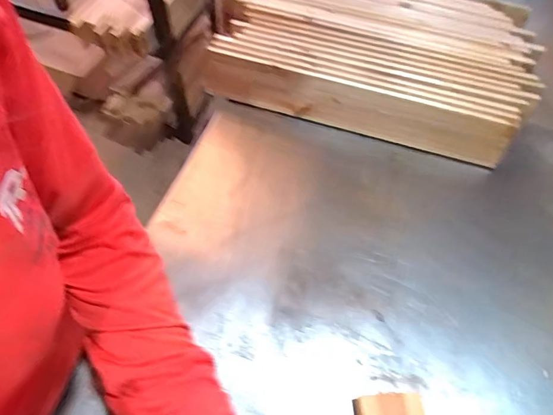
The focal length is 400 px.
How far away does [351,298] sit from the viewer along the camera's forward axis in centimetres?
52.9

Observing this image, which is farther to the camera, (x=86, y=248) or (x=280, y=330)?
(x=280, y=330)

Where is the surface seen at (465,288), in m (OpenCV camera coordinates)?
(0.261, 0.112, 0.547)

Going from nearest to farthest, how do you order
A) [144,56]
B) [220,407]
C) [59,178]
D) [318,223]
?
[59,178]
[220,407]
[318,223]
[144,56]

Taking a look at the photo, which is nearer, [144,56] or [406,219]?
[406,219]

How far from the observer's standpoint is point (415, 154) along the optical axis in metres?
0.660

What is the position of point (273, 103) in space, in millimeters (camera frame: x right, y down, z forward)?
(-5, -180, 684)

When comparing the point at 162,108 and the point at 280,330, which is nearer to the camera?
the point at 280,330

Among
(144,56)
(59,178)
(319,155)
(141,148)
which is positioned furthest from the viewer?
(141,148)

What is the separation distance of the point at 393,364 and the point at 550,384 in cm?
19.3

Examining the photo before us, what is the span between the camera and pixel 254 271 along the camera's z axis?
0.558 meters

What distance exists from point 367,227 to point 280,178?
16.7 centimetres

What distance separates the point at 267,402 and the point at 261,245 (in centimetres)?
20.9

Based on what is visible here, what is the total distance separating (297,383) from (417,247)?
25.7cm

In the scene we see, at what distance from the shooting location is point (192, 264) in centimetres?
55.8

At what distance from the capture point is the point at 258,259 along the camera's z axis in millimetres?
569

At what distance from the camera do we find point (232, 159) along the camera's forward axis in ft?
2.264

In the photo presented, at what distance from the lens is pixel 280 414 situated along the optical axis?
0.464m

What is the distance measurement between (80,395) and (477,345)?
48.7 cm

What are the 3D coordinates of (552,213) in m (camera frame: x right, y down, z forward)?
(0.411, 0.009, 0.591)

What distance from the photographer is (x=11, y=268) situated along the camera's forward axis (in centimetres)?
19.8

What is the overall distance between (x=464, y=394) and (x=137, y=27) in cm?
121.1

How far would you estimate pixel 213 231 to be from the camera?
59.4 cm
